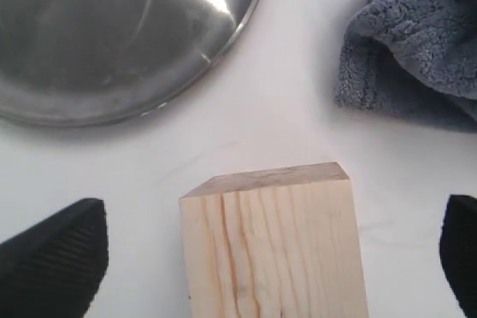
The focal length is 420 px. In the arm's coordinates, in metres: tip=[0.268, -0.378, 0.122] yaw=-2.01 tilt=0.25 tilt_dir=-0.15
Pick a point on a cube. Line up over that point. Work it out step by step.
Cube: at (278, 279)
Spot straight below the gripper: (287, 185)
Error right in the image ≈ -0.003 m
Error up in the image ≈ -0.040 m
Image right, in the arm's axes = (cos(yaw), sin(yaw)) = (cos(-2.01), sin(-2.01)) = (-0.425, -0.905)
Image up, in the arm's axes = (-sin(yaw), cos(yaw)) = (0.905, -0.425)
Move = error right × image right + error up × image up = -0.003 × (-0.425, -0.905) + (-0.040) × (0.905, -0.425) = (-0.035, 0.020) m
Goal = tip + move = (0.268, -0.378) + (-0.035, 0.020) = (0.233, -0.358) m
Distance to move = √((-0.035)² + 0.020²) = 0.040 m
Lined up before the move (within 0.02 m)? 0.040 ≥ 0.02, so no
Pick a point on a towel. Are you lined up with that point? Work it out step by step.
Towel: at (453, 31)
Spot straight below the gripper: (287, 185)
Error right in the image ≈ 0.075 m
Error up in the image ≈ 0.068 m
Image right, in the arm's axes = (cos(yaw), sin(yaw)) = (cos(-2.01), sin(-2.01)) = (-0.425, -0.905)
Image up, in the arm's axes = (-sin(yaw), cos(yaw)) = (0.905, -0.425)
Move = error right × image right + error up × image up = 0.075 × (-0.425, -0.905) + 0.068 × (0.905, -0.425) = (0.030, -0.097) m
Goal = tip + move = (0.268, -0.378) + (0.030, -0.097) = (0.298, -0.475) m
Distance to move = √(0.030² + (-0.097)²) = 0.102 m
Lined up (within 0.02 m)? 0.102 ≥ 0.02, so no
